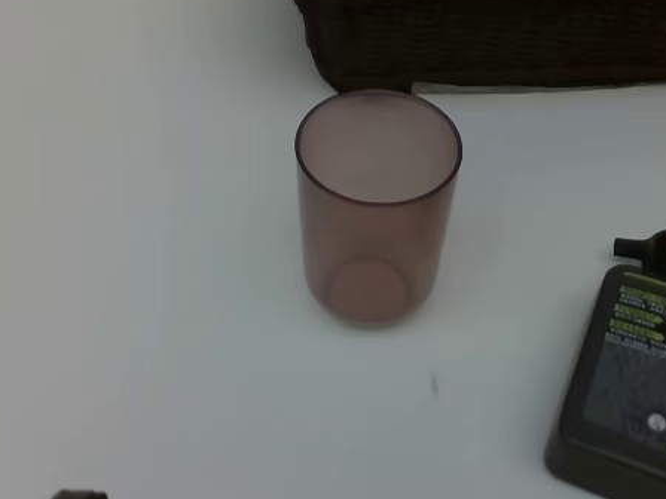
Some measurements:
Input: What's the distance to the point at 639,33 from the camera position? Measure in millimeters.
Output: 498mm
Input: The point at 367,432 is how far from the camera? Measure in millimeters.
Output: 402mm
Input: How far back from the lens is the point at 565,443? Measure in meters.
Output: 0.365m
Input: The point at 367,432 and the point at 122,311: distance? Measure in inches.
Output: 5.3in
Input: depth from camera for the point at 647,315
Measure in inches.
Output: 15.7in
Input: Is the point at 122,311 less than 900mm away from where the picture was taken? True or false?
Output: true
